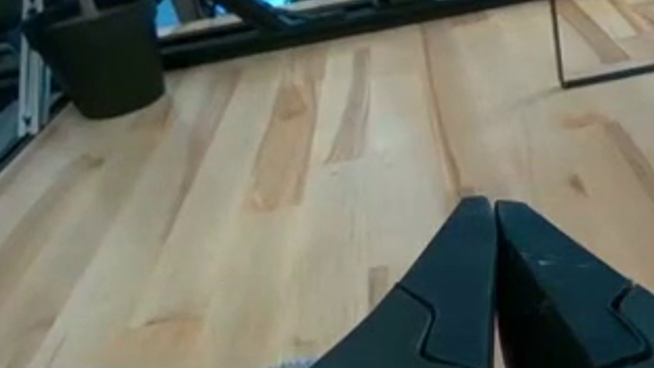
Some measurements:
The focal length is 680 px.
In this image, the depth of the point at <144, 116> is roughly 66.5 cm.
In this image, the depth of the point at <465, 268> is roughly 8.0 cm.
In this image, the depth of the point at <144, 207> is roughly 51.1 cm.
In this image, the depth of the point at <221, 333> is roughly 37.1 cm.
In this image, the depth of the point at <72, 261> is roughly 47.2 cm.
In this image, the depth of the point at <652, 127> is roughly 42.9 cm.
